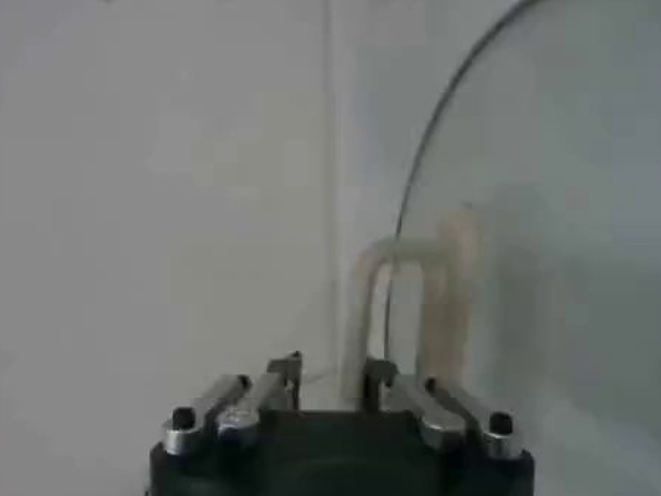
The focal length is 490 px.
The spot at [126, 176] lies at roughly 55.1 cm from the camera.
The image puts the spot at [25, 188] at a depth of 53.7 cm.
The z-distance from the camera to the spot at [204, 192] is 56.3 cm.
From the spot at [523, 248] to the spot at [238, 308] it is 38.9 cm.
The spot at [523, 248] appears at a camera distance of 25.3 cm.
